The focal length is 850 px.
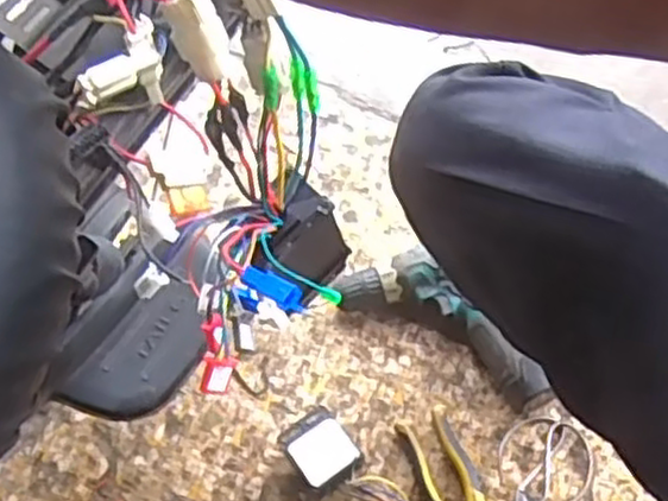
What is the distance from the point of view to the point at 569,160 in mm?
491

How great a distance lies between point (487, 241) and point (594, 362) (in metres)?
0.098

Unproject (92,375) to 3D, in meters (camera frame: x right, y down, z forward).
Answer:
(-0.187, 0.097, 0.669)

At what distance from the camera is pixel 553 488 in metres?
0.759

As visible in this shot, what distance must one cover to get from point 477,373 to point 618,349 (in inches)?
14.05

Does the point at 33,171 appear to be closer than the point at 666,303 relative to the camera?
Yes

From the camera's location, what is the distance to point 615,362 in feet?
1.548

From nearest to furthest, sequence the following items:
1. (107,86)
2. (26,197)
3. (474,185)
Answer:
1. (26,197)
2. (107,86)
3. (474,185)

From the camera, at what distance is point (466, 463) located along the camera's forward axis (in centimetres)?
77.5

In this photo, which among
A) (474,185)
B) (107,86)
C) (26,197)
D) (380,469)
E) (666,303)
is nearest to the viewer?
(26,197)

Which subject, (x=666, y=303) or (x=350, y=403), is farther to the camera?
(x=350, y=403)

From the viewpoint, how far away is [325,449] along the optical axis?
2.494 ft

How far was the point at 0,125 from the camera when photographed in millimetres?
219

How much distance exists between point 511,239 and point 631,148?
86 millimetres

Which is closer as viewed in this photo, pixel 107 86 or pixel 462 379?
pixel 107 86

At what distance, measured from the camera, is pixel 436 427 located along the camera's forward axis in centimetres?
79.6

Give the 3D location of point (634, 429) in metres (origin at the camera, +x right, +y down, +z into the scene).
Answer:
(0.170, 0.101, 0.472)

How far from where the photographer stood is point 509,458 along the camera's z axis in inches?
30.62

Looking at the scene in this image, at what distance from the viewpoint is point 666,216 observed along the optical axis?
0.452 meters

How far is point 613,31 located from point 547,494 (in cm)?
60.5

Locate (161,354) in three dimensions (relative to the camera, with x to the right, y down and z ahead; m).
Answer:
(-0.137, 0.083, 0.685)

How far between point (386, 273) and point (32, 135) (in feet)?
2.067

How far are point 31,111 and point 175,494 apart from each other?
0.620 meters
